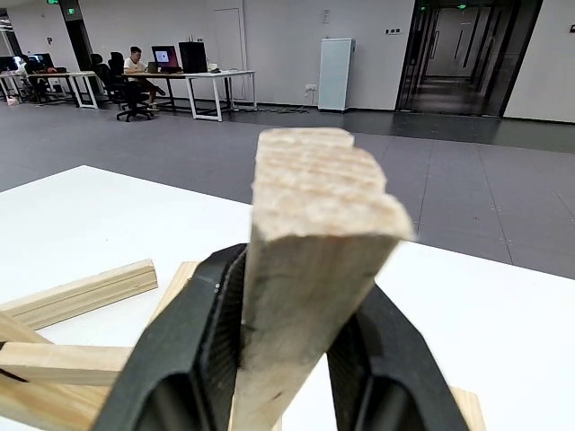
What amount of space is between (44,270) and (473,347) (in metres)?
0.482

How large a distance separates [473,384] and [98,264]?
0.417 meters

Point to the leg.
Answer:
(309, 241)

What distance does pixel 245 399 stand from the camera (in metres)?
0.088

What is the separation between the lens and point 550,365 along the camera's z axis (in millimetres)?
232

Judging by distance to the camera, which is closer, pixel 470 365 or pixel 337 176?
pixel 337 176

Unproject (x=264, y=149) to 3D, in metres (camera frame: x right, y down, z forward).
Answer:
(-0.006, -0.022, 0.074)

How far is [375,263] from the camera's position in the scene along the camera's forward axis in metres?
0.056

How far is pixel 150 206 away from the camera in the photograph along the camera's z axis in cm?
46.8

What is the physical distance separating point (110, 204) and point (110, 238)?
0.366ft

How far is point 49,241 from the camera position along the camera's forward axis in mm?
388

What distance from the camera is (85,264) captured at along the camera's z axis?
1.139 feet

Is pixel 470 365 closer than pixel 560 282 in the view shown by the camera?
Yes

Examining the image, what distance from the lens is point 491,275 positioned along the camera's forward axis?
12.76 inches

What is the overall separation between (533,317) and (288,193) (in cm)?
34.4

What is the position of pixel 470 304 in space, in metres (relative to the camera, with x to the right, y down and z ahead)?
(0.195, 0.077, 0.289)

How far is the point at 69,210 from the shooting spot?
18.07 inches

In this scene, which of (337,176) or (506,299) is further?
(506,299)
